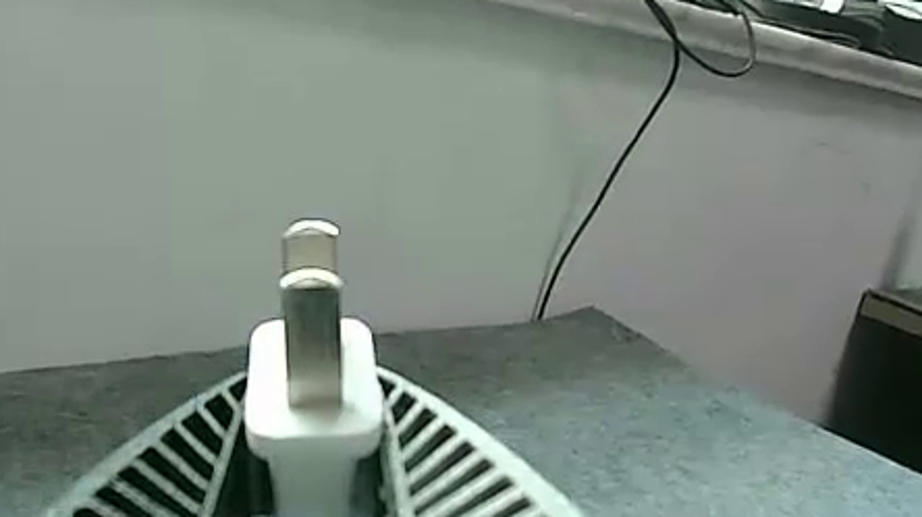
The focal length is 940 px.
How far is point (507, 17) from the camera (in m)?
0.640
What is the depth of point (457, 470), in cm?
10.2
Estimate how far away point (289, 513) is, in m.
0.115
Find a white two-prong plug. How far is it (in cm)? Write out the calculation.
Pixel: (310, 366)
Endpoints: (248, 431), (381, 431)
Span in the image = 381 - 248 = 133 px
Physical span ≈ 1.6 cm
Distance from the camera = focal length * physical span / span in the image = 940 * 1.6 / 133 = 11.3 cm
